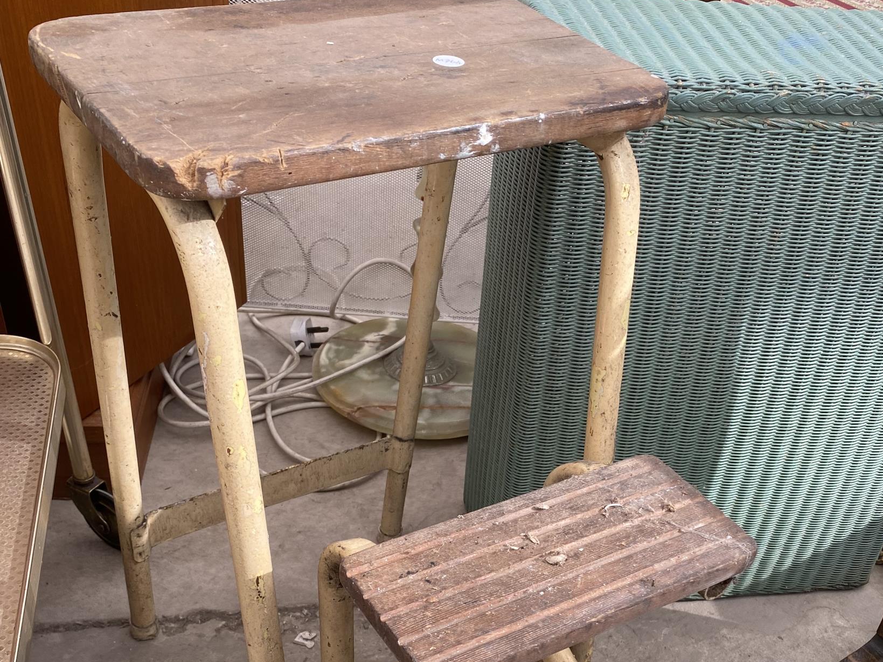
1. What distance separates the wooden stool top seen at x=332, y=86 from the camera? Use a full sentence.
From the viewpoint of this photo, the wooden stool top seen at x=332, y=86 is 97.5 centimeters away.
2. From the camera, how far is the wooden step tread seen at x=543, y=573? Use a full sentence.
Along the camera's viewing axis, the wooden step tread seen at x=543, y=573 is 100.4 centimeters out.
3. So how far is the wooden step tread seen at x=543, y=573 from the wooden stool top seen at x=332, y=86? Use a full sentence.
Going straight from the wooden step tread seen at x=543, y=573 to the wooden stool top seen at x=332, y=86 covers 35.0 centimeters.
